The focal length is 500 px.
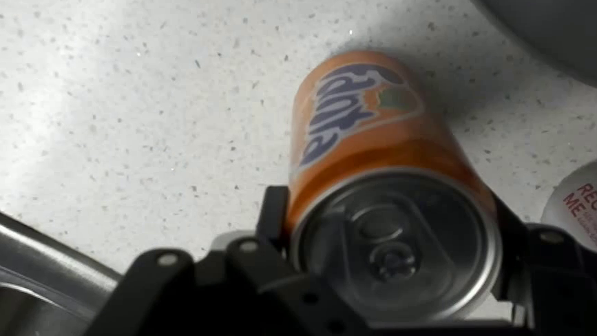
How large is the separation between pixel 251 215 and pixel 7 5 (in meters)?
0.146

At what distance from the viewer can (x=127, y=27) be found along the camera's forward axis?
21.3 centimetres

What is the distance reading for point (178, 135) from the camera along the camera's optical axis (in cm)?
23.7

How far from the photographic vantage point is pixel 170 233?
265 mm

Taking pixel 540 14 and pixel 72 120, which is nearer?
pixel 540 14

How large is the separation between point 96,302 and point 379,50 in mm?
215

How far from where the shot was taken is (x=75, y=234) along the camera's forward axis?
0.268 meters

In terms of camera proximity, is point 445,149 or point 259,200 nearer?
point 445,149

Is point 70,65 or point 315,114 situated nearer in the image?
point 315,114

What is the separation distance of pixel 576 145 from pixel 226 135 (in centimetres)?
15.8

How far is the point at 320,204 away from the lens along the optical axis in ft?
0.444

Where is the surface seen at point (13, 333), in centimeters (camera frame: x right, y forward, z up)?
(-27.5, 47.9, -16.0)

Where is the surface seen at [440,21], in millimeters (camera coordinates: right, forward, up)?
(58, 206, 60)

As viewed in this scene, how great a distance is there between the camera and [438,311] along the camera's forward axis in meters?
0.145

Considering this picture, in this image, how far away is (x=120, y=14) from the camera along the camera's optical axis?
211 mm

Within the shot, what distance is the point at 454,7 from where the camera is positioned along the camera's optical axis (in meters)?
0.203

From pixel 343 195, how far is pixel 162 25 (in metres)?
0.125

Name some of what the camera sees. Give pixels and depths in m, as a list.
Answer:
- orange Fanta can (360, 114): 0.155 m
